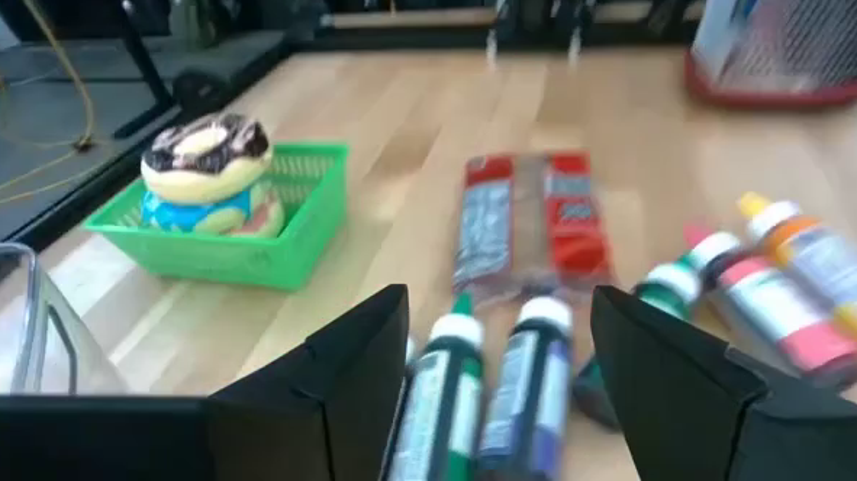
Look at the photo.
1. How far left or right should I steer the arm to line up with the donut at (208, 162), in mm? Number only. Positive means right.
-167
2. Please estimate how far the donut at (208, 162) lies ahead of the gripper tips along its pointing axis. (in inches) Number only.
7.6
